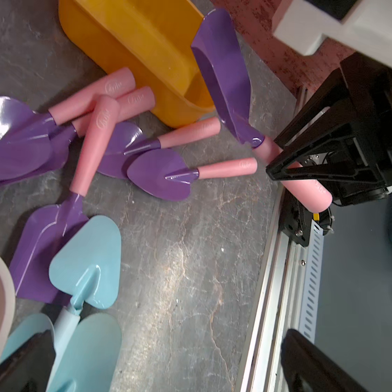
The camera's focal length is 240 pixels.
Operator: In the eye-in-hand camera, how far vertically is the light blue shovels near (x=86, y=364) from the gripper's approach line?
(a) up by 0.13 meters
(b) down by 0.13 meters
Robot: (b)
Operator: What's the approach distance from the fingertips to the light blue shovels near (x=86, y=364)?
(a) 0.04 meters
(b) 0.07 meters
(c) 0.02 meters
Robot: (b)
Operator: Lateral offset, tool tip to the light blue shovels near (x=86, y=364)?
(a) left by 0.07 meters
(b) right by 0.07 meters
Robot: (a)
